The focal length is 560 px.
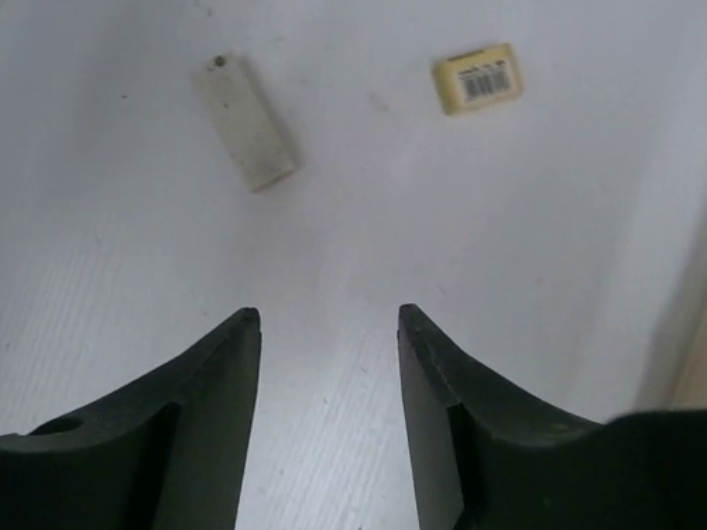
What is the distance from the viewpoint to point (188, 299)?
0.229 metres

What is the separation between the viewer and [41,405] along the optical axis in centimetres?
22.2

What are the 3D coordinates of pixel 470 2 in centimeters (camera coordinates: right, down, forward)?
(5.2, -11.7, 24.3)

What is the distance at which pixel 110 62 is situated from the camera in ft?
0.726

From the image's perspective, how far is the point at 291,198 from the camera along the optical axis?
0.768ft

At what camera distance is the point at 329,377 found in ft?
0.784

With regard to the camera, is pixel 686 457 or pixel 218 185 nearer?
pixel 686 457

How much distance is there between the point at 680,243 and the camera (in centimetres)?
26.1

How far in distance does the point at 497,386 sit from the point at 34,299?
0.651 feet

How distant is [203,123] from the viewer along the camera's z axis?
0.747 feet

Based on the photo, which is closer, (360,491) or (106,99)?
(106,99)

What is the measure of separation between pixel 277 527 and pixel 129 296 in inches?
4.54

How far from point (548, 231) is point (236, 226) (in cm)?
13.8

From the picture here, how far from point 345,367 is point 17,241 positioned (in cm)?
14.2

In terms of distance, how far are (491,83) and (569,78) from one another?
1.77 inches

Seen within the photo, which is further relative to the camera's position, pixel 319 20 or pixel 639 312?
pixel 639 312

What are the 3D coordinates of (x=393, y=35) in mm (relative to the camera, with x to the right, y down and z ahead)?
(17, -99, 238)

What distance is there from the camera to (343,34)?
0.235 metres

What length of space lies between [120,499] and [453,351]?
66 mm

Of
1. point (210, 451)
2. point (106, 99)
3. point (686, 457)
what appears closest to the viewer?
point (686, 457)

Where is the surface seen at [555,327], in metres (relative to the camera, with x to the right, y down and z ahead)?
(0.091, 0.028, 0.253)

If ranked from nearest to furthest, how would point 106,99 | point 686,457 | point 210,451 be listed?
point 686,457, point 210,451, point 106,99

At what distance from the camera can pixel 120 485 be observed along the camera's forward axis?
2.45 inches
